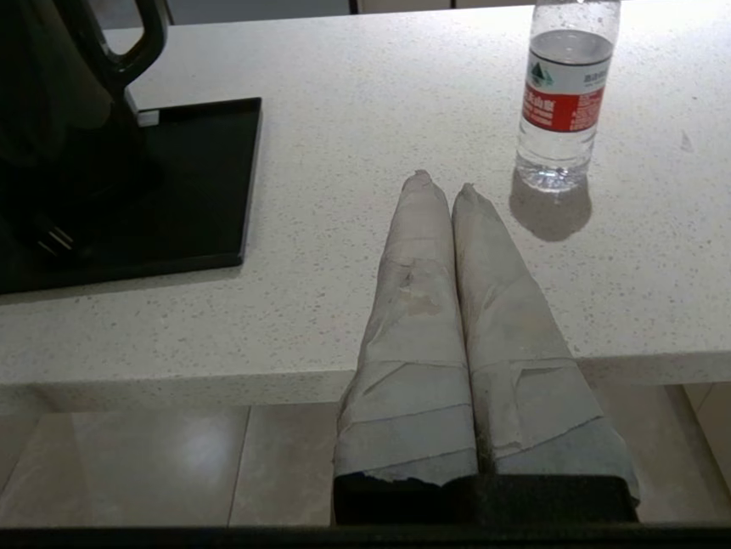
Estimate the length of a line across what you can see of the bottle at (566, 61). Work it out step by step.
Actual size ≈ 5.8 cm
Opposite edges: (529, 55), (608, 69)
Size in pixels = √((608 - 529)² + (69 - 55)²) = 80 px
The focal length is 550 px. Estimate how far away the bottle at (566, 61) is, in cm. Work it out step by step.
Distance from the camera = focal length · actual size / size in pixels = 550 · 5.8 / 80 = 39.9 cm
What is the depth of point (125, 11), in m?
2.782
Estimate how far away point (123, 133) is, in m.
0.470
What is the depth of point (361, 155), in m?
0.516
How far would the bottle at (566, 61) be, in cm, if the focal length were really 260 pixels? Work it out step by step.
Distance from the camera = focal length · actual size / size in pixels = 260 · 5.8 / 80 = 18.9 cm
